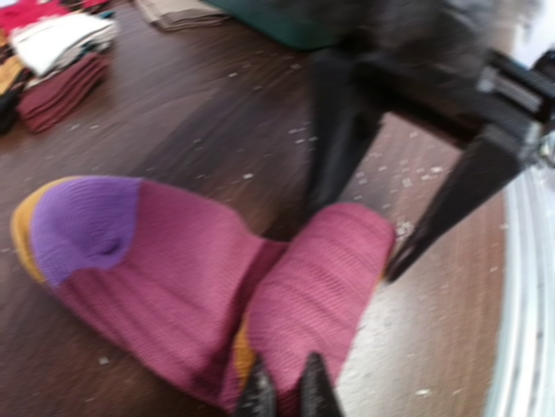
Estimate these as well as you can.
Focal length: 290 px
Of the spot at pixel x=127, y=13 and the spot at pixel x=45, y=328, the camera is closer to the spot at pixel x=45, y=328.
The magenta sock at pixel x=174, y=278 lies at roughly 10.0 centimeters from the camera.
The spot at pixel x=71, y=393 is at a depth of 8.4 centimeters.
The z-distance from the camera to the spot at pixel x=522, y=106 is 7.5 centimeters.
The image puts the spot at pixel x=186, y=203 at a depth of 11.2 centimeters.
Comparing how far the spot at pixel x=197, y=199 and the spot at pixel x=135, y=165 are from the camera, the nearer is the spot at pixel x=197, y=199.
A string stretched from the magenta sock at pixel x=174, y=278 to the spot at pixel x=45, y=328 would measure 7.3 centimeters.
